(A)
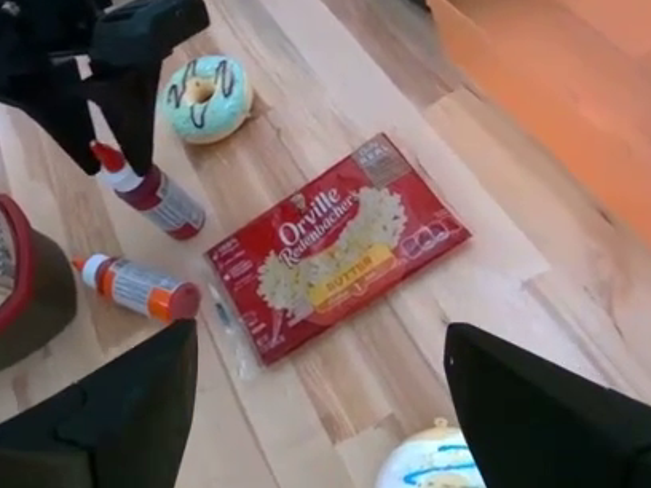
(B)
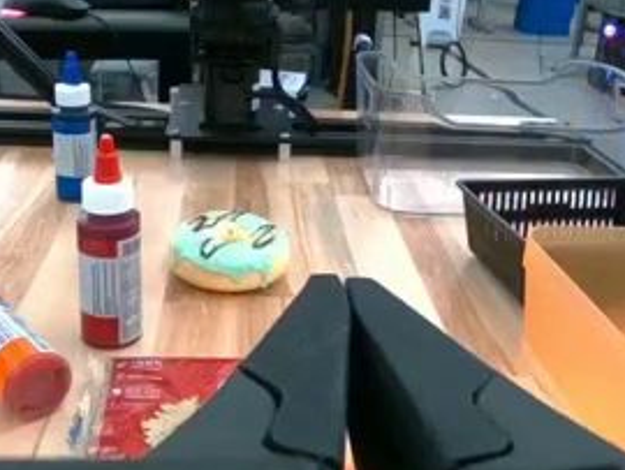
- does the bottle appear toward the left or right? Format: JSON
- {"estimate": "left"}
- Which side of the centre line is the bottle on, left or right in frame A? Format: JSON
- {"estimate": "left"}
